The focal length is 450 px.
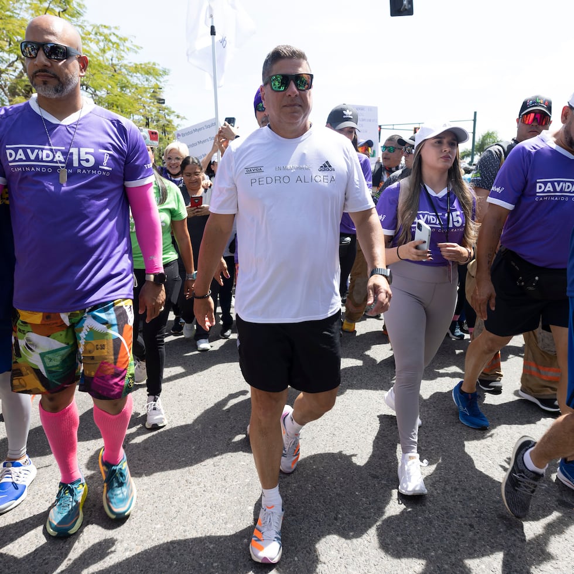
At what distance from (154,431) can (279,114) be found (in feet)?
7.95

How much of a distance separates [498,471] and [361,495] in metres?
0.90

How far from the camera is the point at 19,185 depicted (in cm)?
206

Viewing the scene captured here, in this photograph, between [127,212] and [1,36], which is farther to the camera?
[1,36]

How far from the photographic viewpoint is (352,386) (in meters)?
4.04

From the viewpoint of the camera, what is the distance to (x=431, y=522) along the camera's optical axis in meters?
2.32

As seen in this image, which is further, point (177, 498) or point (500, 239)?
point (500, 239)

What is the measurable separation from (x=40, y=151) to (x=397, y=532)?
249 cm

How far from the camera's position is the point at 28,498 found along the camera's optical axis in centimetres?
253

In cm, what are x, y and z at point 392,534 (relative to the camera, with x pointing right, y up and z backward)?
(53, -123, -224)

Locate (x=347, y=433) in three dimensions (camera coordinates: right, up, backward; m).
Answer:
(0.43, -1.04, -3.22)

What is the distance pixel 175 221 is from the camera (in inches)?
140

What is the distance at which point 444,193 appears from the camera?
9.43ft

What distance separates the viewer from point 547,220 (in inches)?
107

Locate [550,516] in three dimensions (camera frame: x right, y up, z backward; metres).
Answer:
(1.38, -1.21, -2.37)

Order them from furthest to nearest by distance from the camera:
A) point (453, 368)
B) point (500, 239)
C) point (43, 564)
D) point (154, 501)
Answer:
point (453, 368) → point (500, 239) → point (154, 501) → point (43, 564)

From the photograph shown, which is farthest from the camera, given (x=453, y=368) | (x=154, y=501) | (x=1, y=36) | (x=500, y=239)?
(x=1, y=36)

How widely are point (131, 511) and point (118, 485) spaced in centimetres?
16

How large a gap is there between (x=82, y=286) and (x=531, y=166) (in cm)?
261

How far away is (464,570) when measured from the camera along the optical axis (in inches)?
79.6

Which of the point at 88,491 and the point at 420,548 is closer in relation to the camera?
the point at 420,548

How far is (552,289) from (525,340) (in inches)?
53.4

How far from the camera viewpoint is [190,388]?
13.4 feet
